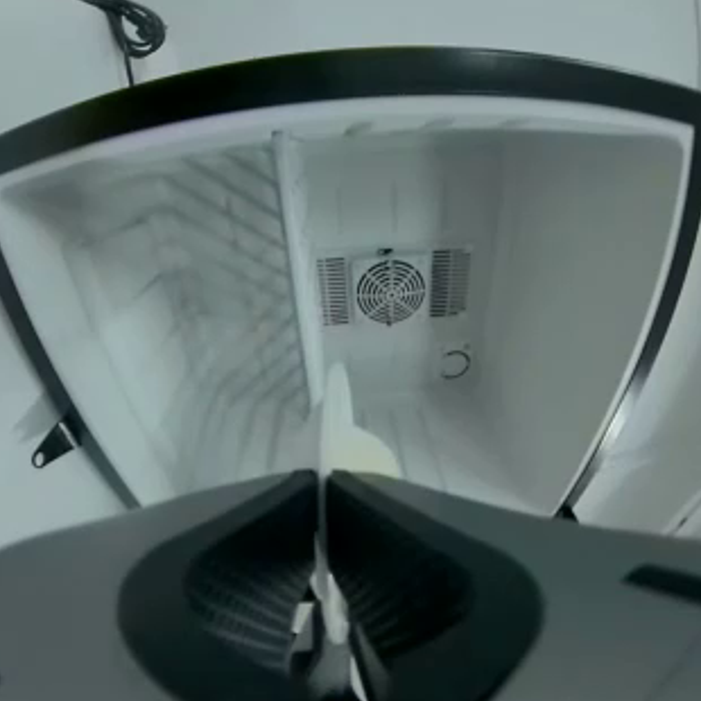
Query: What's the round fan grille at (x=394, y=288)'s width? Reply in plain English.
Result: About 79 millimetres, judging by the image.
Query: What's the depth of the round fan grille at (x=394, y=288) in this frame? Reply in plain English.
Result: Approximately 384 millimetres.
